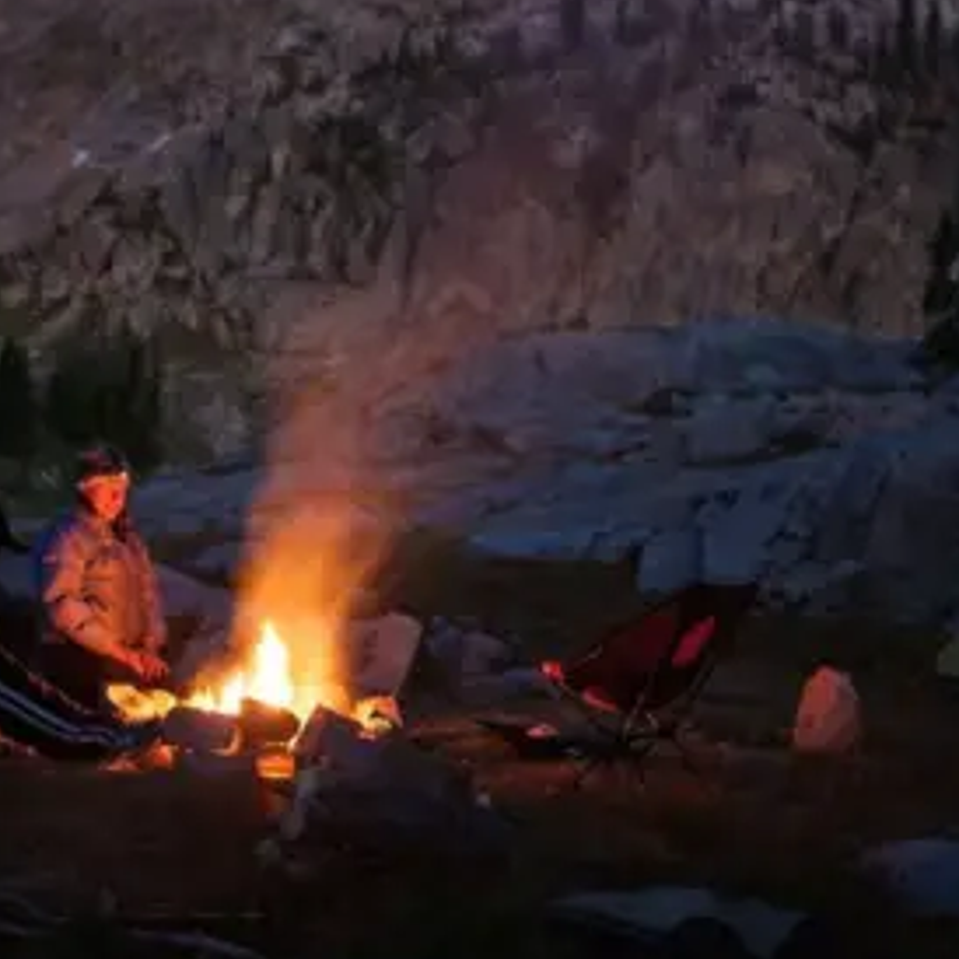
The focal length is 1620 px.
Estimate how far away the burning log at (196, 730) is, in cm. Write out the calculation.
Edges: (162, 723), (239, 736)
Physical span ≈ 36.3 cm
Span in pixels = sqrt((239 - 162)^2 + (736 - 723)^2) = 78 px
Depth = focal length * physical span / span in pixels = 1620 * 36.3 / 78 = 753.9 cm
